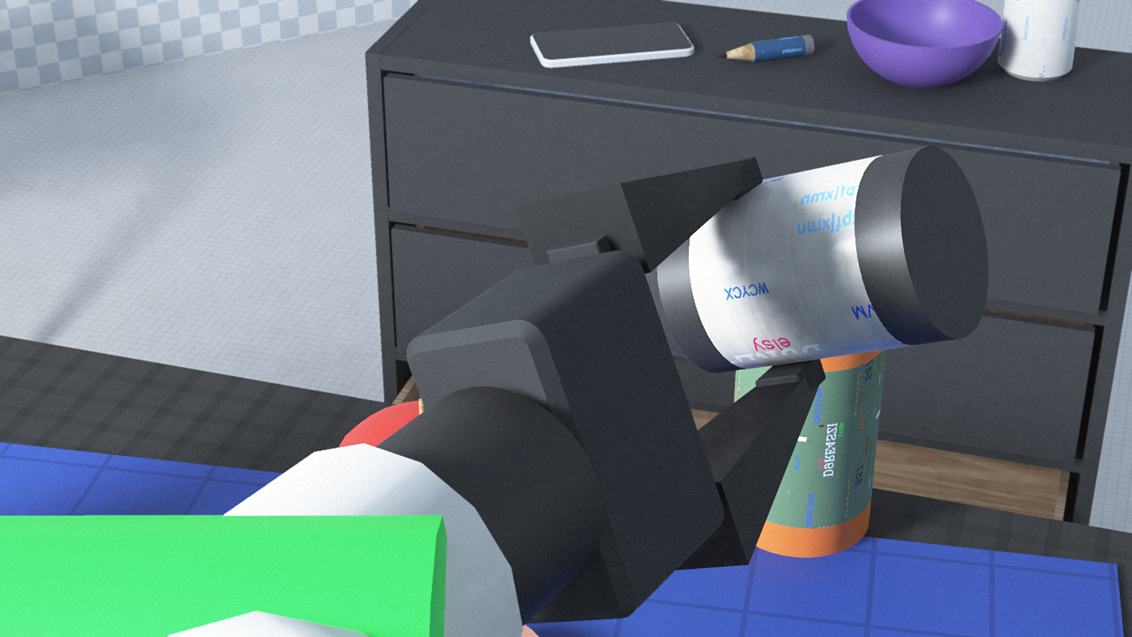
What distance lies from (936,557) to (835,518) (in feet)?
0.154

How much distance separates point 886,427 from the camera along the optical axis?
1.839 meters

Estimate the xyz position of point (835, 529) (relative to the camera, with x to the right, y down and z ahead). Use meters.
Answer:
(0.112, 0.087, 0.810)

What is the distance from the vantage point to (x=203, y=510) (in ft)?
2.765

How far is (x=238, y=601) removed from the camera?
37.5 centimetres

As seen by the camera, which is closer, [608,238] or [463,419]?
[463,419]

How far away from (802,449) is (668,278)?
7.78 inches

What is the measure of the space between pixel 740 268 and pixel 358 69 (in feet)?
9.464

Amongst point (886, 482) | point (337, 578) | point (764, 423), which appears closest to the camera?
point (337, 578)

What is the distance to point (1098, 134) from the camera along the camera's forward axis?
1669 millimetres

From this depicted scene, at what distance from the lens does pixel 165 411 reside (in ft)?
2.995

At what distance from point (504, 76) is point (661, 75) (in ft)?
0.470

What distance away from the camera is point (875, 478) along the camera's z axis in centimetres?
200.6

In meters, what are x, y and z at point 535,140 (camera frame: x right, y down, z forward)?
(-0.028, -0.164, 1.800)

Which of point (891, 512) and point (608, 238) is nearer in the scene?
point (608, 238)

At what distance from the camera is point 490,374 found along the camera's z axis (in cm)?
49.3

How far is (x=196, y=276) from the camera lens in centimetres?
278.5
